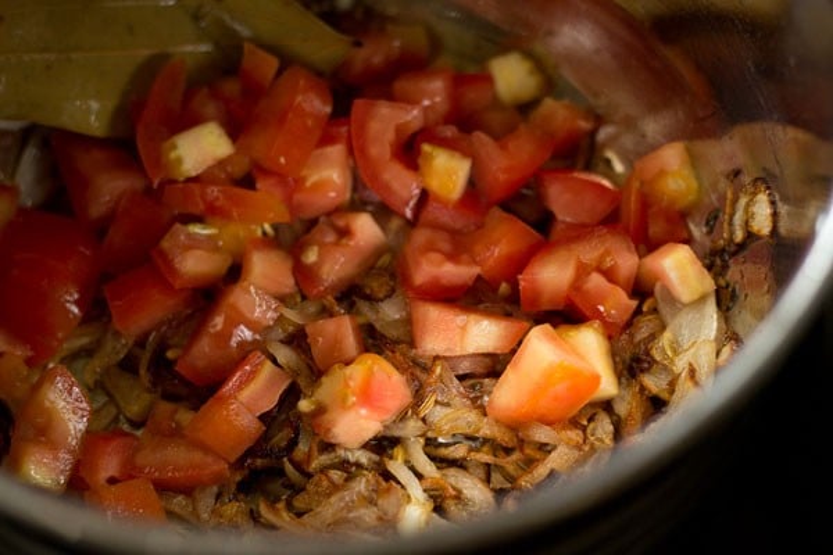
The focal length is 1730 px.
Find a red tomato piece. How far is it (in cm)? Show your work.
Location: (225, 203)
Edge pixels: (163, 193), (288, 211)
Size in the image = sqrt((288 - 163)^2 + (211 - 193)^2) = 126 px
Physical size: about 2.4 cm
Depth = focal length * physical size / size in the image = 1730 * 2.4 / 126 = 33.0 cm
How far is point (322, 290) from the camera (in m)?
0.325
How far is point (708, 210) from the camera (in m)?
0.323
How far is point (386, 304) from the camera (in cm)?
32.1
